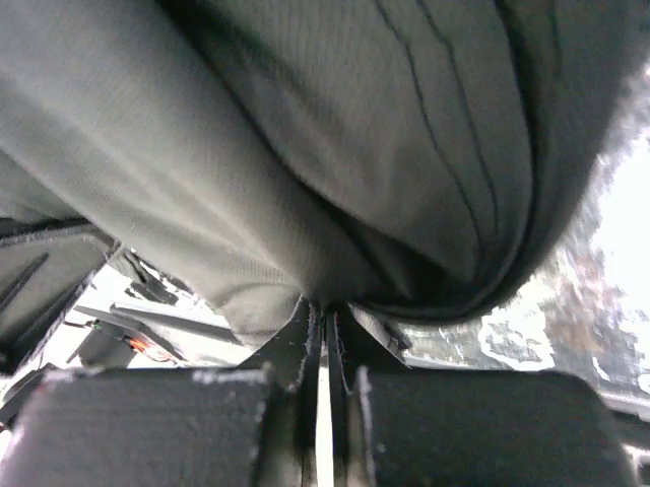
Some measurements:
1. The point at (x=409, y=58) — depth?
I'd estimate 7.6 cm.
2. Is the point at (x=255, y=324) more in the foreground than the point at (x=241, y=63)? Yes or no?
No.
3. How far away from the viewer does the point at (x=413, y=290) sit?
Around 12.6 cm.
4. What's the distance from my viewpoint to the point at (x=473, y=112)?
That's 7.9 cm.
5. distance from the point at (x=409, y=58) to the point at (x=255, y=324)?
That's roughly 14.9 cm.
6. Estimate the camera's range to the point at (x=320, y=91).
9.1 cm from the camera.
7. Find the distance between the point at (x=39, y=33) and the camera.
Estimated at 9.9 cm.
